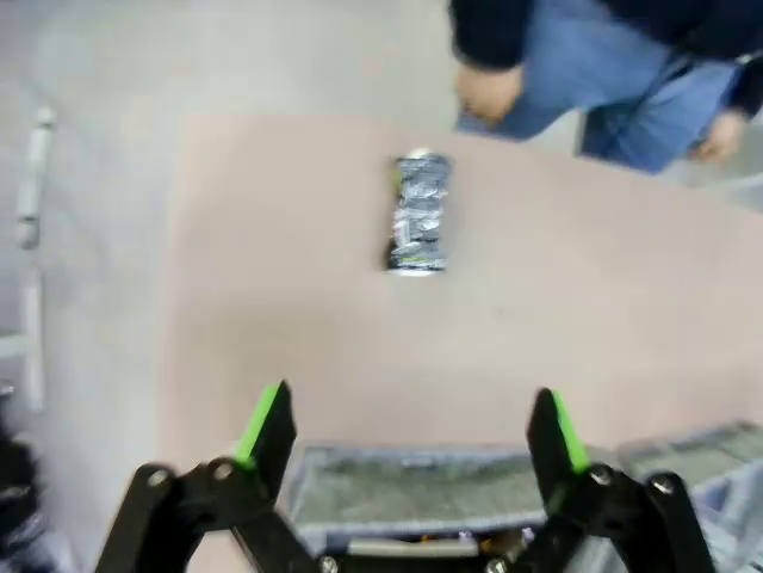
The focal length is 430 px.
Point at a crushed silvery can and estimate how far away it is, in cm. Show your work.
Location: (422, 172)
Endpoints: (415, 275), (421, 150)
Apparent span = √((421 − 415)² + (275 − 150)²) = 125 px
Physical span ≈ 10.7 cm
Distance from the camera = focal length × physical span / apparent span = 430 × 10.7 / 125 = 36.8 cm
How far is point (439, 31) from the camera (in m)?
1.293
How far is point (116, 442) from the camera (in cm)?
115.9
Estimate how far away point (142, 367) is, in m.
1.174
